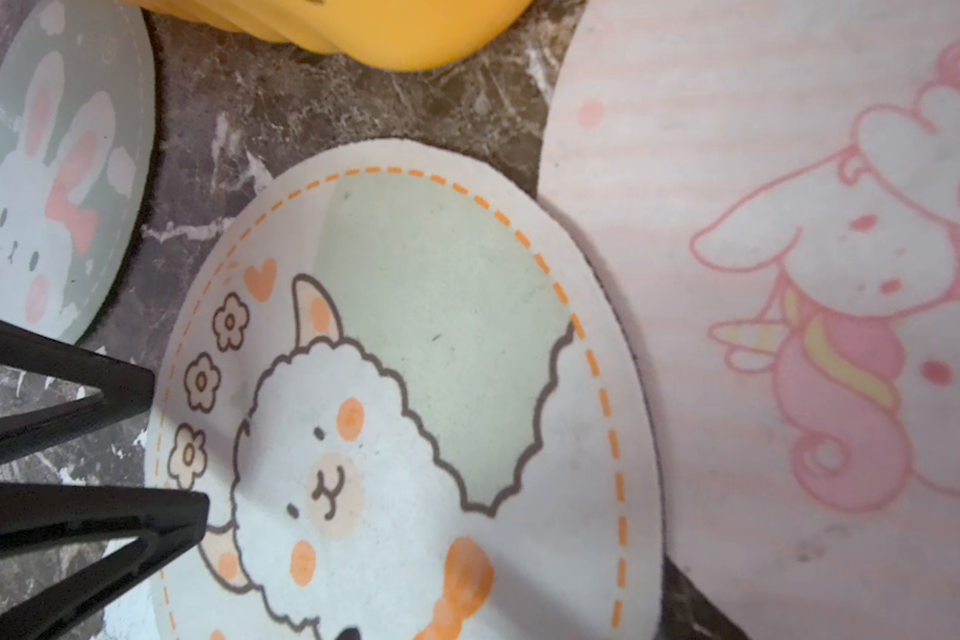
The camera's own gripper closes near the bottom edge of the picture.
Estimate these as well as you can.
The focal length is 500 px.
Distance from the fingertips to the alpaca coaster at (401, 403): 5.6 cm.
